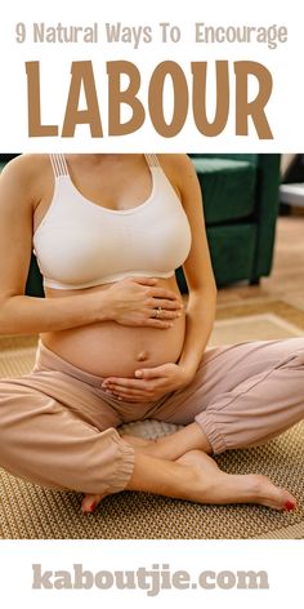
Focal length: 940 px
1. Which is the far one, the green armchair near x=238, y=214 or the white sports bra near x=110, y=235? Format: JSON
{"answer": "green armchair"}
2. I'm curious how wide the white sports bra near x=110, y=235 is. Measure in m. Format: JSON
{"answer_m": 0.311}
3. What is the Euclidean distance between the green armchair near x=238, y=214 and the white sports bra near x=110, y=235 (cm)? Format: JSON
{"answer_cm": 159.5}
